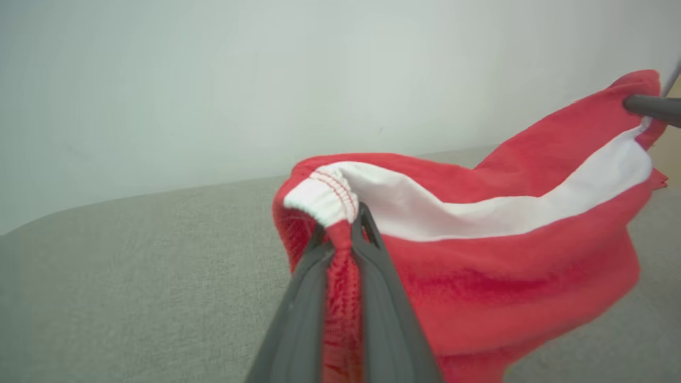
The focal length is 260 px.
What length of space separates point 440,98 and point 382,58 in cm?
17.7

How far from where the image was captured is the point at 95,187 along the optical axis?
1.393 ft

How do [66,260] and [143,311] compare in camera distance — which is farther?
[66,260]

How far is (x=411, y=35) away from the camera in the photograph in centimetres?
48.9

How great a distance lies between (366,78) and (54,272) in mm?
506

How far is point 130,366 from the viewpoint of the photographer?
6.21 inches

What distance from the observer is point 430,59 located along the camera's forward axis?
526 mm

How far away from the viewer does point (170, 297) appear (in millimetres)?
199

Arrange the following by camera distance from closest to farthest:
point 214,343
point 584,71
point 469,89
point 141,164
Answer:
point 214,343, point 141,164, point 469,89, point 584,71

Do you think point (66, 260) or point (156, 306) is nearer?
point (156, 306)

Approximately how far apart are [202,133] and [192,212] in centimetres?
20.6

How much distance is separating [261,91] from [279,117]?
55 millimetres

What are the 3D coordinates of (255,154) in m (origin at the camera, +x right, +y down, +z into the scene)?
(-0.158, -0.055, 0.494)

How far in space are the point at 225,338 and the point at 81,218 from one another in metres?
0.253

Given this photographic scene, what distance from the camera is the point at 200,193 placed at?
1.079 ft

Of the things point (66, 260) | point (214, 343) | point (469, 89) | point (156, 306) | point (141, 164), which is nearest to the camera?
point (214, 343)

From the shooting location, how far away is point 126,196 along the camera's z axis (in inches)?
17.63

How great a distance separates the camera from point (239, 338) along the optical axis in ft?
0.574

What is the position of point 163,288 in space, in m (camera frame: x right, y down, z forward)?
(-0.141, 0.085, 0.205)

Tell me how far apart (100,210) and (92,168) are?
171mm

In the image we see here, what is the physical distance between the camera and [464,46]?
53.7 cm

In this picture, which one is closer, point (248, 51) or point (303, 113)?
point (248, 51)

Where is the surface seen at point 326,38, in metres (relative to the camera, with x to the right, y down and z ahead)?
(-0.019, -0.248, 0.441)
